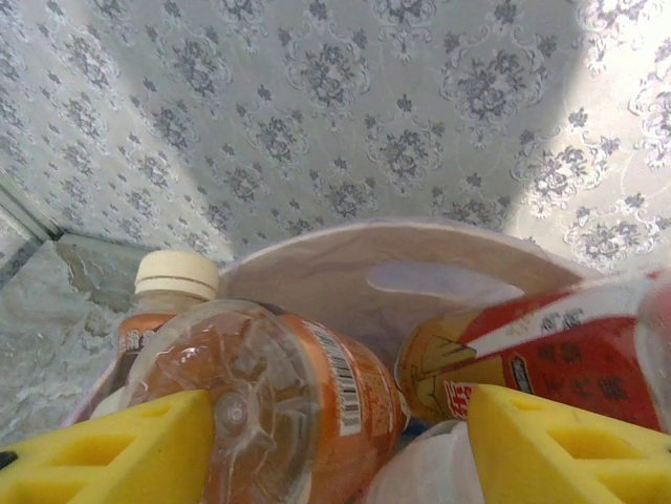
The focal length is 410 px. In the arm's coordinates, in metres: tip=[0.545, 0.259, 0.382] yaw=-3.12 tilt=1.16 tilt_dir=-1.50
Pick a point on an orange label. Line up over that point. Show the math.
Orange label: pixel (375, 392)
Going straight down, the gripper lands at: (348, 427)
Gap right in the picture ≈ 0.007 m
Gap up in the picture ≈ 0.016 m
Picture right, in the arm's axes = (cos(yaw), sin(yaw)) = (cos(-3.12), sin(-3.12)) = (-1.000, -0.022)
Picture up, in the arm's axes = (-sin(yaw), cos(yaw)) = (0.022, -1.000)
Move = gap right * picture right + gap up * picture up = 0.007 * (-1.000, -0.022) + 0.016 * (0.022, -1.000) = (-0.007, -0.016) m
New position = tip + move = (0.545, 0.259) + (-0.007, -0.016) = (0.538, 0.243) m
Length of the move = sqrt((-0.007)^2 + (-0.016)^2) = 0.017 m
Lined up before the move (within 0.02 m)? 0.017 < 0.02, so yes
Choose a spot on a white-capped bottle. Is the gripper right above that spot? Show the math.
White-capped bottle: pixel (173, 278)
Going straight down, the gripper lands at: (348, 427)
Gap right in the picture ≈ -0.065 m
Gap up in the picture ≈ 0.060 m
Picture right, in the arm's axes = (cos(yaw), sin(yaw)) = (cos(-3.12), sin(-3.12)) = (-1.000, -0.022)
Picture up, in the arm's axes = (-sin(yaw), cos(yaw)) = (0.022, -1.000)
Move = gap right * picture right + gap up * picture up = -0.065 * (-1.000, -0.022) + 0.060 * (0.022, -1.000) = (0.066, -0.059) m
New position = tip + move = (0.545, 0.259) + (0.066, -0.059) = (0.611, 0.200) m
Length of the move = sqrt(0.066^2 + (-0.059)^2) = 0.089 m
Lined up (within 0.02 m)? 0.089 >= 0.02, so no
